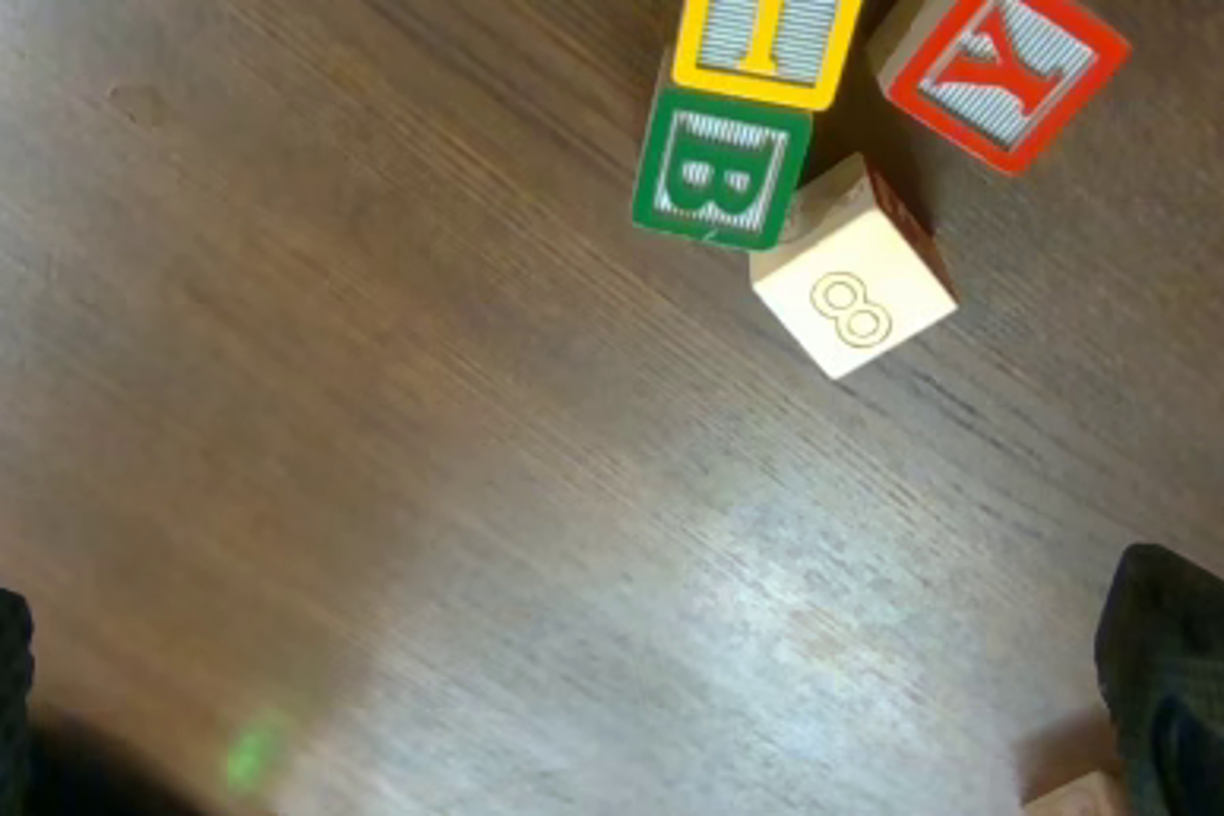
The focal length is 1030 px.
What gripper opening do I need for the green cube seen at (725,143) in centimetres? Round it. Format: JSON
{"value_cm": 3}
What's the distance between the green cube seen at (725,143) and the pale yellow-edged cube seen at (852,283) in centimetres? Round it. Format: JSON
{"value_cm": 4}
